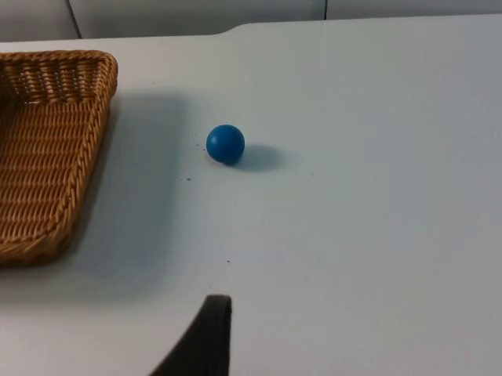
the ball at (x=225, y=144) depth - 49.8 centimeters
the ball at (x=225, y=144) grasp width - 4.2 centimeters
